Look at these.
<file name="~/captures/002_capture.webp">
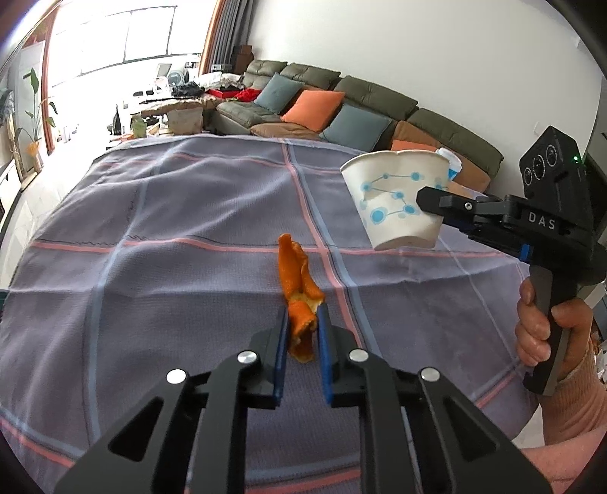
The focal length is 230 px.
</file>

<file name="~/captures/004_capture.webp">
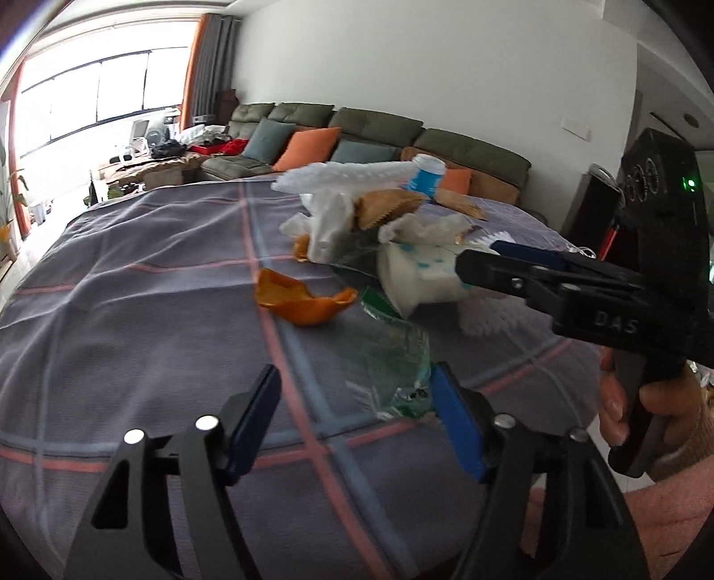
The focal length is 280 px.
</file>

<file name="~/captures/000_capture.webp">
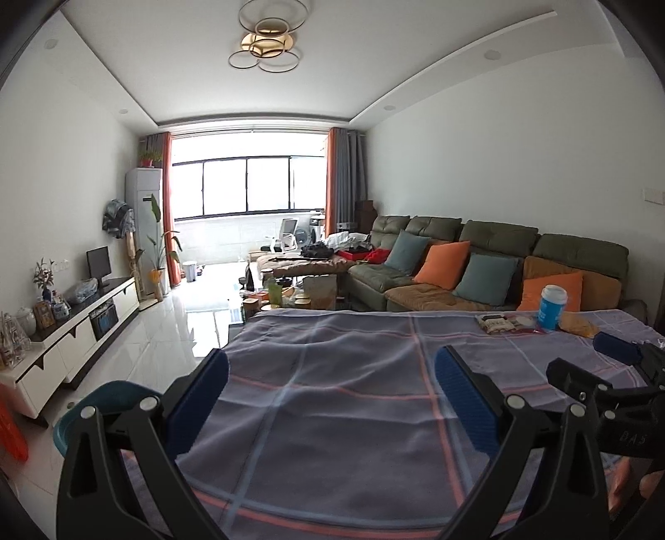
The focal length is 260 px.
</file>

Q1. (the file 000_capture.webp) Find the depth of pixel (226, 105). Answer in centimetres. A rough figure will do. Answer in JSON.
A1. {"result_cm": 243}

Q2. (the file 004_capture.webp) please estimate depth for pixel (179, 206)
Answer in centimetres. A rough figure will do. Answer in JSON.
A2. {"result_cm": 22}

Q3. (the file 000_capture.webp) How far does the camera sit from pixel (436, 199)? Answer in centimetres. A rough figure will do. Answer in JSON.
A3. {"result_cm": 240}

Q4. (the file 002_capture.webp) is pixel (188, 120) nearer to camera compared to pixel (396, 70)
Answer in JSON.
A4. {"result": true}

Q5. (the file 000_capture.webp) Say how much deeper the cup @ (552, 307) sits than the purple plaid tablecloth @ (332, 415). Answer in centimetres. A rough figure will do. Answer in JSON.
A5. {"result_cm": 11}

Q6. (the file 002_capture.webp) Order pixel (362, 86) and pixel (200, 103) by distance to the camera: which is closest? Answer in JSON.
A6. {"result": "pixel (362, 86)"}

